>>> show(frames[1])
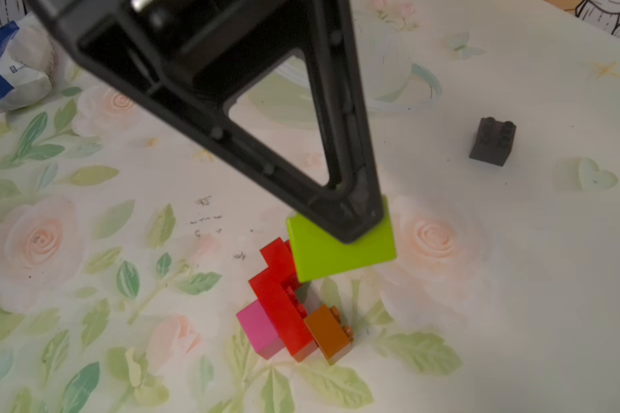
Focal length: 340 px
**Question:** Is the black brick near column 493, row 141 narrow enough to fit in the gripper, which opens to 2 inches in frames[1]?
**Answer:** yes

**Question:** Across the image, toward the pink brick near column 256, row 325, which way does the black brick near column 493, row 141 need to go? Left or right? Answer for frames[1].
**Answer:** left

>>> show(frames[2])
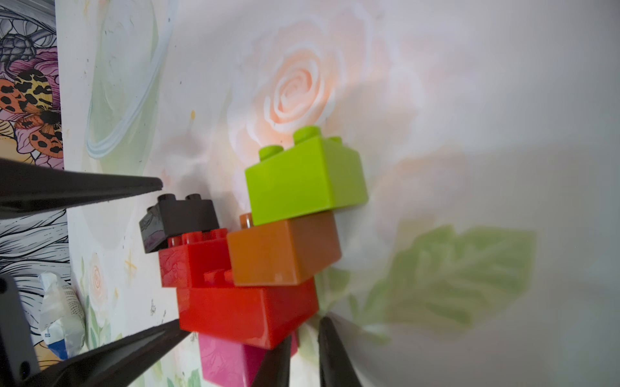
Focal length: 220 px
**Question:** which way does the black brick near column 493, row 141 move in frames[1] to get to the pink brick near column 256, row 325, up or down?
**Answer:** down

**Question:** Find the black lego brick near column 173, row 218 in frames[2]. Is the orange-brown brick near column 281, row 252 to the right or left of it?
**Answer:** right

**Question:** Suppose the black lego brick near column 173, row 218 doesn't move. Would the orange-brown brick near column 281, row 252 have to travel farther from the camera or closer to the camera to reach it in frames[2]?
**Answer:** farther

